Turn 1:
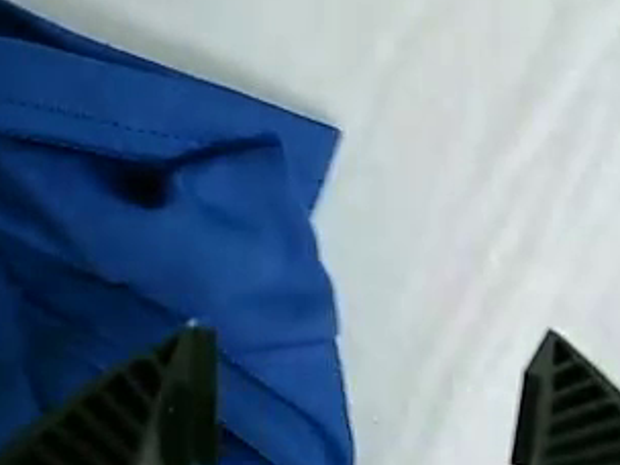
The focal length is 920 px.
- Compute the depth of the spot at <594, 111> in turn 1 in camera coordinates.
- 20.0 cm
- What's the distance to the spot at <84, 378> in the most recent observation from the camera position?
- 20.0 cm
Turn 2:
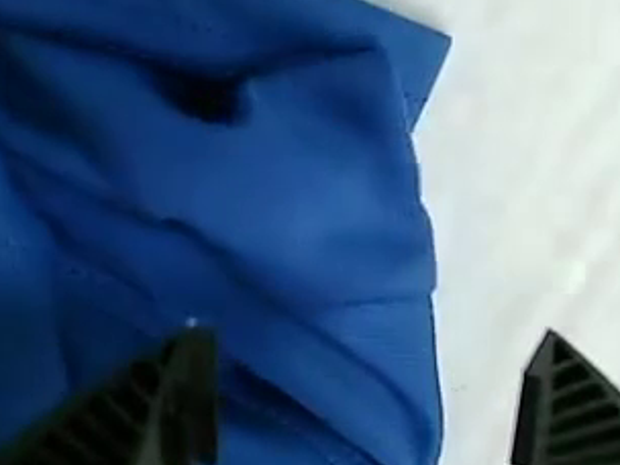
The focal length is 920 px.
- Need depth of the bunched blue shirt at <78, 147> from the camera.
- 14.6 cm
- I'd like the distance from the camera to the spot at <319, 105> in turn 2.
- 14.6 cm
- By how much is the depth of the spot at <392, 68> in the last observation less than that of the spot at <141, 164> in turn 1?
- 3.2 cm
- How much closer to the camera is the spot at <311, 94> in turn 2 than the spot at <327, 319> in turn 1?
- 5.2 cm
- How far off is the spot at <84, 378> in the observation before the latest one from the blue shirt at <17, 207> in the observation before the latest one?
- 4.2 cm
